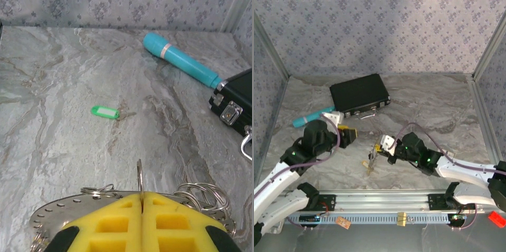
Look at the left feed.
Operator: For alignment with the teal plastic cylinder at (181, 56), what lateral step should the arm take?
A. right: 3.8 in B. left: 3.8 in
Robot: A.
Operator: For alignment with the small green-headed key at (104, 111), what lateral step should the arm take?
A. right: 2.3 in B. left: 2.3 in
Robot: B.
Operator: Looking down the gripper's axis, how far ahead of the tips is the teal plastic cylinder at (181, 56)?
A. 8.2 in B. 33.7 in C. 16.6 in
Robot: C.
